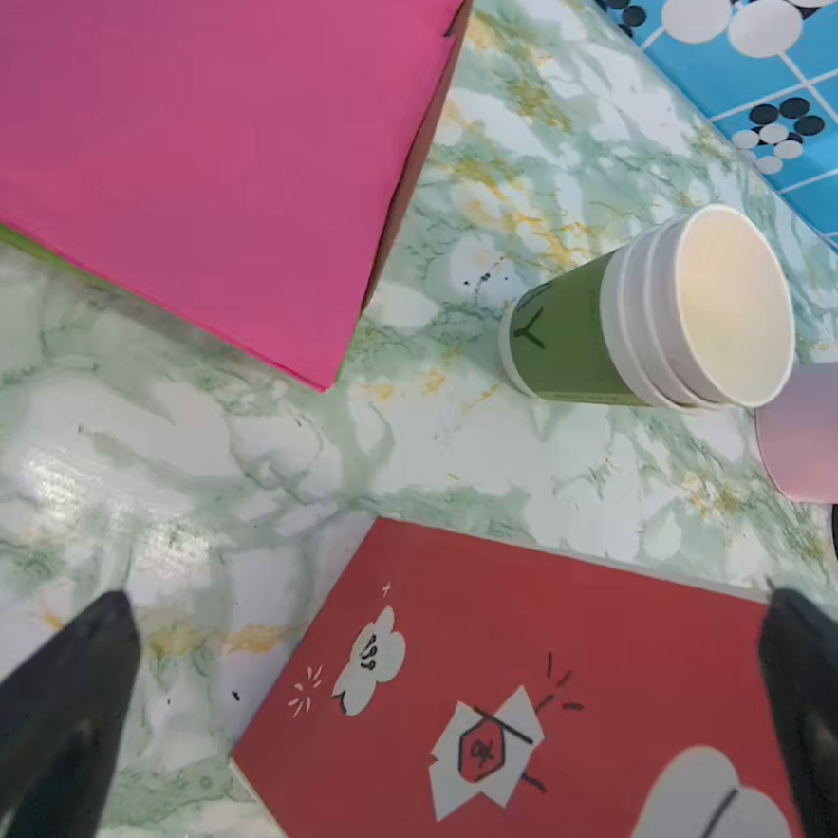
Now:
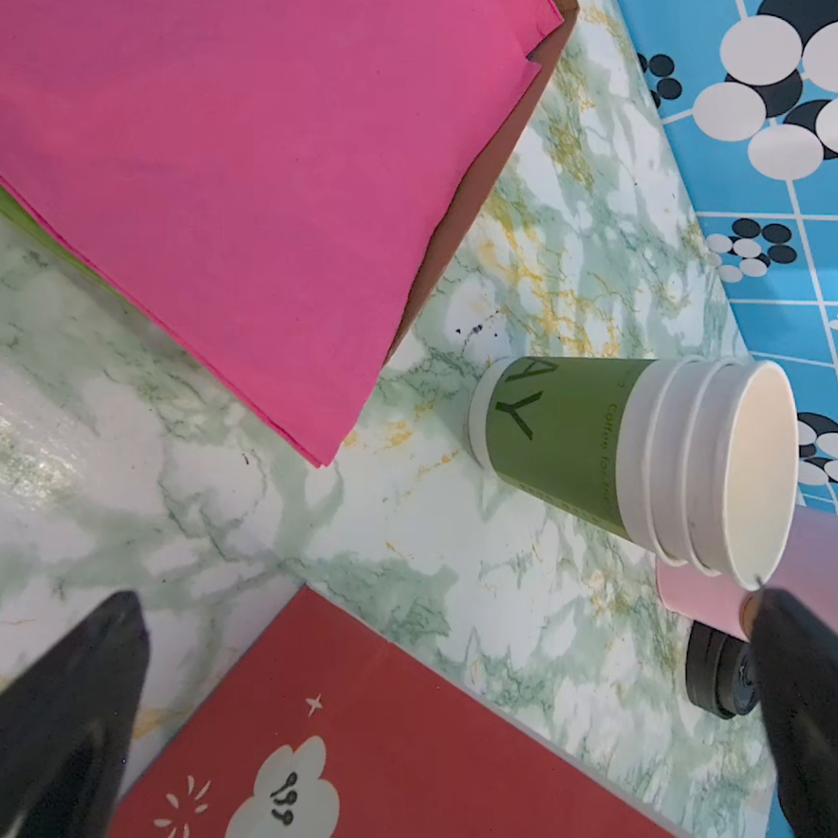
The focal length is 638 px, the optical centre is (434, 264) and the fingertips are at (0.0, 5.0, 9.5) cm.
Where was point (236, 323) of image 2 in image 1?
[220, 295]
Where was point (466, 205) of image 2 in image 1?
[414, 167]
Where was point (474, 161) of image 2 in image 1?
[417, 132]
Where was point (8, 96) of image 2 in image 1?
[24, 180]
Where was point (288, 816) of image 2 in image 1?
[372, 664]
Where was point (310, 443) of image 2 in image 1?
[310, 372]
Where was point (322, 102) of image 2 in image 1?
[256, 123]
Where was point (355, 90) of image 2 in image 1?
[283, 107]
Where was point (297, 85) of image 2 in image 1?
[232, 117]
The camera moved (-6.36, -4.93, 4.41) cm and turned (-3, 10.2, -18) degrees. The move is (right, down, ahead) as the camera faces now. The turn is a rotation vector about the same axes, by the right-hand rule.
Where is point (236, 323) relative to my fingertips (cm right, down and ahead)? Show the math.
Same point in image 1: (220, 295)
Lens distortion: small
Corrected for the turn = (220, 295) rotated by (3, -10.2, 18) degrees = (92, 171)
Shift in y = 171 - 323 = -152 px
Pixels from centre = 171 - 264 = -93 px
Depth = (focal length · move down - pixels from centre · move ahead) / shift = (638 · (-4.93) - (-93) · 4.41) / (-152) = (-3145.34 - (-410.13)) / (-152) = -2735.21 / (-152) = 18.0 cm
Right of the camera = (x - centre x) · depth / focal length = (236 - 434) · 18.0 / 638 = -5.6 cm
Down from the camera = (y - centre y) · depth / focal length = (323 - 264) · 18.0 / 638 = 1.7 cm
From the fingertips = (right, down, depth) - fingertips = (-5.6, 1.7, 18.0) - (0.0, 5.0, 9.5) = (-5.6, -3.3, 8.5) cm
Would the fingertips close on that exact spot? no
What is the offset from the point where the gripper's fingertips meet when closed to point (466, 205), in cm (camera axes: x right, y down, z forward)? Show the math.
Same point in image 1: (414, 167)
Lens distortion: small
Corrected for the turn = (414, 167) rotated by (3, -10.2, 18) degrees = (337, 111)
Shift in x = 337 - 466 = -129 px
Pixels from centre = 337 - 434 = -97 px
Depth = (focal length · move right - pixels from centre · move ahead) / shift = (638 · (-6.36) - (-97) · 4.41) / (-129) = (-4057.68 - (-427.77)) / (-129) = -3629.91 / (-129) = 28.1 cm
Right of the camera ≈ 1.4 cm
Down from the camera ≈ -2.4 cm
From the fingertips = (right, down, depth) - fingertips = (1.4, -2.4, 28.1) - (0.0, 5.0, 9.5) = (1.4, -7.4, 18.6) cm
Would the fingertips close on that exact spot? no
